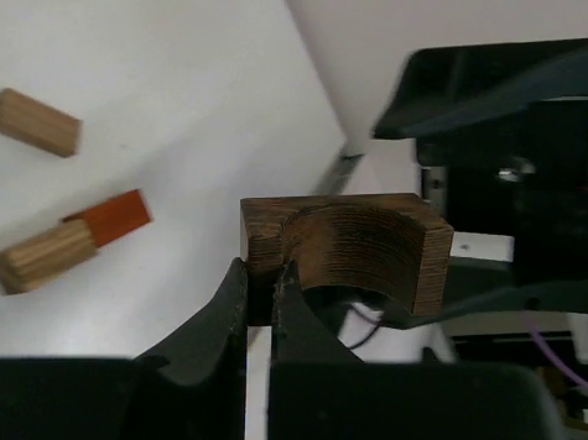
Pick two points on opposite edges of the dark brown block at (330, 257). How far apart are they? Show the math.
Actual size ≈ 6.0 cm
Opposite edges: (246, 262), (449, 251)
Size in the image = sqrt((449 - 246)^2 + (262 - 251)^2) = 203 px
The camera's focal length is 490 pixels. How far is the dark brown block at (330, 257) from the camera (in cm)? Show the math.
Distance = focal length * actual size / size in the image = 490 * 6.0 / 203 = 14.5 cm
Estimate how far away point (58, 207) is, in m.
0.368
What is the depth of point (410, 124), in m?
0.179
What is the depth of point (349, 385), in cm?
3.3
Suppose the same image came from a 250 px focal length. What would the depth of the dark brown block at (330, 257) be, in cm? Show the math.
Distance = focal length * actual size / size in the image = 250 * 6.0 / 203 = 7.4 cm
